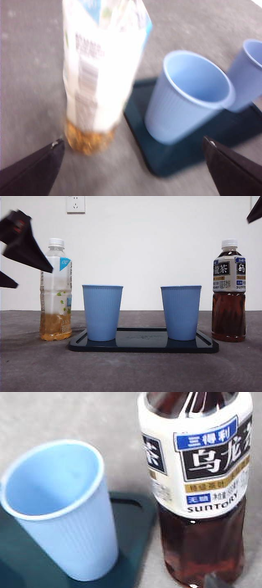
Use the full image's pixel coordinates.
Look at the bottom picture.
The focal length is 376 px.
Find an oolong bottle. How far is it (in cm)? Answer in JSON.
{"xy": [196, 449], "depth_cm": 19.7}
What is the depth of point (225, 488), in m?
0.22
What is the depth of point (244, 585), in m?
0.30
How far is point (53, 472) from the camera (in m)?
0.32
